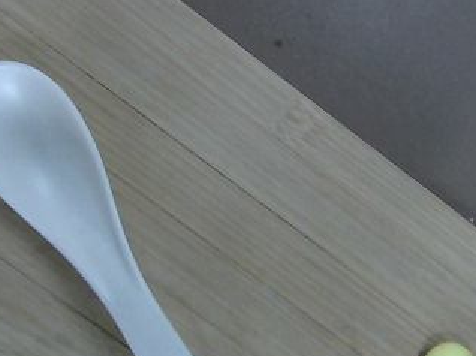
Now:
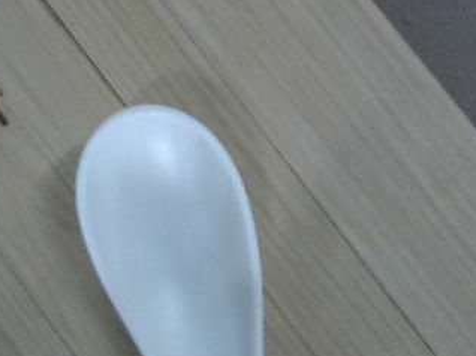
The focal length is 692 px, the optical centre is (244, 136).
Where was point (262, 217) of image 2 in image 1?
[91, 122]
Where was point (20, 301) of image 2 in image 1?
out of view
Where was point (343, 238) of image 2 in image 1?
[149, 121]
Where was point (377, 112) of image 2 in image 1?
[149, 33]
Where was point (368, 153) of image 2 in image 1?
[150, 61]
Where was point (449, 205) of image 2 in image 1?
[211, 81]
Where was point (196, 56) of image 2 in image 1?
[14, 25]
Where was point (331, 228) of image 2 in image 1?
[139, 116]
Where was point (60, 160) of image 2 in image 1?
out of view
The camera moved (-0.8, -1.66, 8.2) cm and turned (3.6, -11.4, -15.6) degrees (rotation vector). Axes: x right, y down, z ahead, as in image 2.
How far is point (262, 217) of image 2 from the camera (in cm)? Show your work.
Match in image 1: (91, 122)
Lens distortion: small
Corrected for the turn = (91, 122) rotated by (-3.6, 11.4, 15.6) degrees = (233, 144)
Parallax in y = 144 - 217 = -73 px
Pixels from centre = 144 - 136 = 8 px
Depth = (focal length × move down - pixels from centre × move ahead) / parallax = (692 × (-1.66) - 8 × 8.2) / (-73) = (-1148.72 - 65.6) / (-73) = -1214.32 / (-73) = 16.6 cm
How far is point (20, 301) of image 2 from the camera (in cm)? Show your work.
Match in image 1: out of view, so can't triangulate
Depth by eye ≈ 16.4 cm
